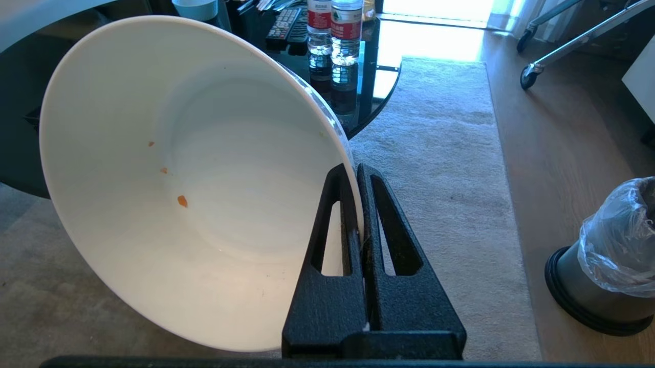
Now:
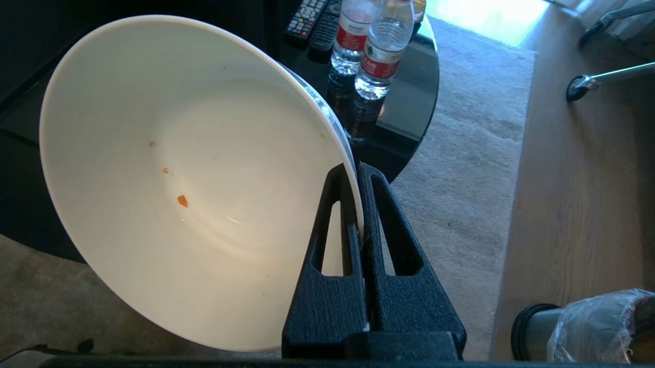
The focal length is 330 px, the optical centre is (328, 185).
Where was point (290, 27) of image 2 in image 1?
[270, 34]
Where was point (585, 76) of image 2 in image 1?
[530, 65]
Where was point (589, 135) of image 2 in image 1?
[553, 109]
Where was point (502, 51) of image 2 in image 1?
[455, 65]
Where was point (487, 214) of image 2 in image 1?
[485, 184]
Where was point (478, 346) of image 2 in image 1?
[517, 298]
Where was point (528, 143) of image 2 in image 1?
[502, 125]
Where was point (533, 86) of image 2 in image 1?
[491, 84]
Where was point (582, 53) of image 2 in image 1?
[524, 57]
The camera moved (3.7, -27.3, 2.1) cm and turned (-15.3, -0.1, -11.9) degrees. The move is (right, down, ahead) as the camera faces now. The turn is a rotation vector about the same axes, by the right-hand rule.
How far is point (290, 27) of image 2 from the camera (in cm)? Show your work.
Same point in image 1: (270, 34)
Lens distortion: small
With the camera's turn undone = (270, 34) rotated by (15.3, 0.1, 11.9) degrees = (308, -101)
Disparity in y = -101 − 27 = -128 px
Pixels from centre = -101 − 185 = -286 px
Depth = (focal length × move down − pixels from centre × move ahead) ÷ disparity = (330 × (-27.3) − (-286) × 2.1) ÷ (-128) = (-9009 − (-600.6)) ÷ (-128) = -8408.4 ÷ (-128) = 65.7 cm
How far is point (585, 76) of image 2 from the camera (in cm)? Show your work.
Same point in image 1: (530, 65)
Lens distortion: small
With the camera's turn undone = (530, 65) rotated by (15.3, 0.1, 11.9) degrees = (590, 6)
Disparity in y = 6 − 76 = -70 px
Pixels from centre = 6 − 185 = -179 px
Depth = (focal length × move down − pixels from centre × move ahead) ÷ disparity = (330 × (-27.3) − (-179) × 2.1) ÷ (-70) = (-9009 − (-375.9)) ÷ (-70) = -8633.1 ÷ (-70) = 123.3 cm
